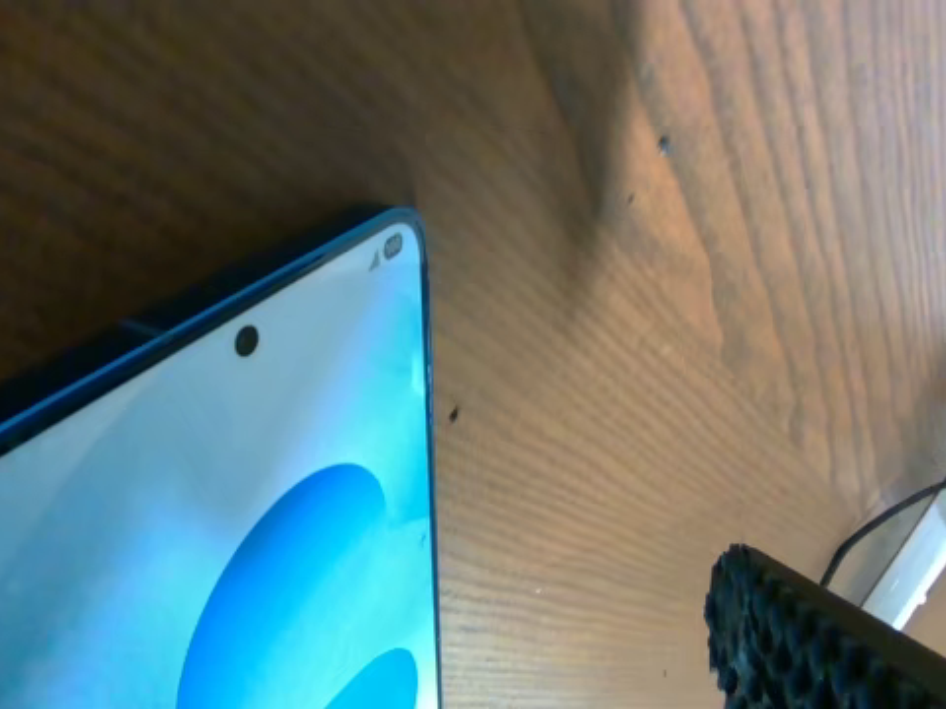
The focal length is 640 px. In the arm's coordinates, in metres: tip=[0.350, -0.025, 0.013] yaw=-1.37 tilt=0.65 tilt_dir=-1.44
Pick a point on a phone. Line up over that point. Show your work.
Phone: pixel (146, 548)
Spot straight below the gripper: (356, 508)
Error right in the picture ≈ -0.033 m
Error up in the picture ≈ 0.014 m (as if seen from straight overhead; perspective puts the point's pixel below the landing spot)
Picture right, in the arm's axes = (cos(yaw), sin(yaw)) = (cos(-1.37), sin(-1.37)) = (0.199, -0.980)
Picture up, in the arm's axes = (-sin(yaw), cos(yaw)) = (0.980, 0.199)
Move = error right · picture right + error up · picture up = -0.033 · (0.199, -0.980) + 0.014 · (0.980, 0.199) = (0.007, 0.035) m
Goal = tip + move = (0.350, -0.025) + (0.007, 0.035) = (0.357, 0.010) m
Distance to move = √(0.007² + 0.035²) = 0.036 m
Lined up already (within 0.02 m)? 0.036 ≥ 0.02, so no
